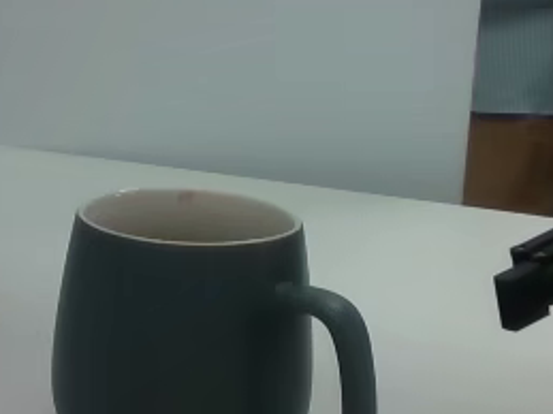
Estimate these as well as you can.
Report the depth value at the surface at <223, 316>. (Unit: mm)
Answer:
435 mm
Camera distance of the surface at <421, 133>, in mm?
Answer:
905 mm
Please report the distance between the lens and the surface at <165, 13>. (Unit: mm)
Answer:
916 mm
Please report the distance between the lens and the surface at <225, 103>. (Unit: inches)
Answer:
36.4 in
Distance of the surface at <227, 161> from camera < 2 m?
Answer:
Yep
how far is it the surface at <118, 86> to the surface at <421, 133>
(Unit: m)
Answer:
0.218 m
